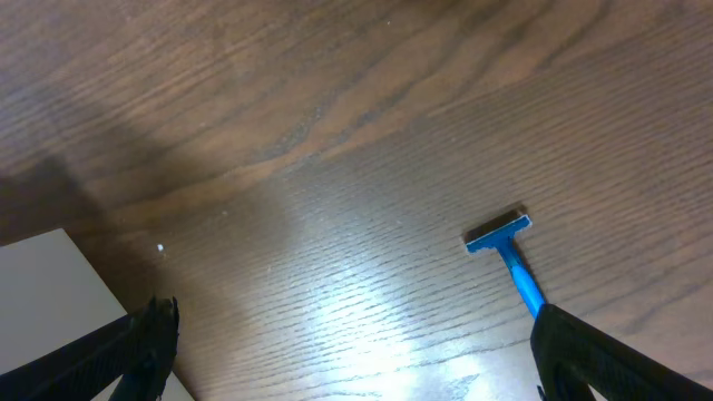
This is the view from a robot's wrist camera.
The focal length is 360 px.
Compute the depth of pixel (683,120) in camera coordinates.
a. 0.52 m
b. 0.13 m
c. 0.20 m
d. 0.33 m

c

what is distance of pixel (672,205) to the camera
a. 0.04 m
b. 0.21 m
c. 0.13 m
d. 0.08 m

b

Do you think pixel (132,372) or pixel (509,275) is closer to the camera?
a. pixel (509,275)
b. pixel (132,372)

b

please estimate depth for pixel (230,110)
a. 0.24 m
b. 0.16 m

a

Where along the depth axis is pixel (486,144), counting from the camera?
a. 0.51 m
b. 0.22 m
c. 0.33 m
d. 0.15 m

b

Depth to pixel (500,372), please.
a. 0.25 m
b. 0.14 m

a

